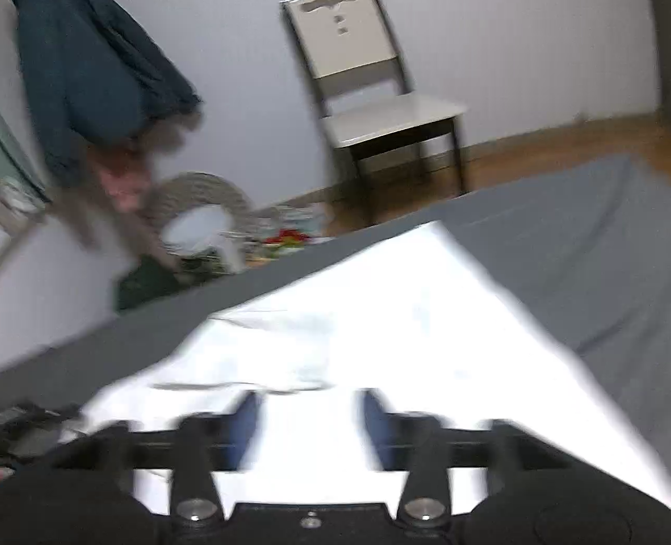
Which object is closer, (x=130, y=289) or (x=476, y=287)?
(x=476, y=287)

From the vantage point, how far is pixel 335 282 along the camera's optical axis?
1.482 feet

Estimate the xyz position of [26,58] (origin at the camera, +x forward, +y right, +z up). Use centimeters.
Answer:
(73.5, -87.7, 66.4)

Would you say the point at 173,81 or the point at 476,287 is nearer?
the point at 476,287

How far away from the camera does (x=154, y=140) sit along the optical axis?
138.7 centimetres

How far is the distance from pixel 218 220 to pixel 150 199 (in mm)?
457

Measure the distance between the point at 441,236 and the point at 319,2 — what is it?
1180 millimetres

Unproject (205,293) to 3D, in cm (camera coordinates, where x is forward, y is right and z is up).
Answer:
(52.7, -18.3, -2.8)

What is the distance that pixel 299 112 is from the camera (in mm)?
1453

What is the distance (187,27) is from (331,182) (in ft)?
2.92

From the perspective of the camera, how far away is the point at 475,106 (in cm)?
153.7

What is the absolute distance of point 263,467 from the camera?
0.29 meters

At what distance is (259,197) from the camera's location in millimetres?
1632

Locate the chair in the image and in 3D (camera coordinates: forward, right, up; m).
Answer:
[372, 85], at (1.407, 0.152, 0.738)

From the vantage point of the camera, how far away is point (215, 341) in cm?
42.5

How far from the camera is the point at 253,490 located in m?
0.27

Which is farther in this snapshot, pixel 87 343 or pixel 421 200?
pixel 421 200

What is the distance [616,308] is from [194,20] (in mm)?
1512
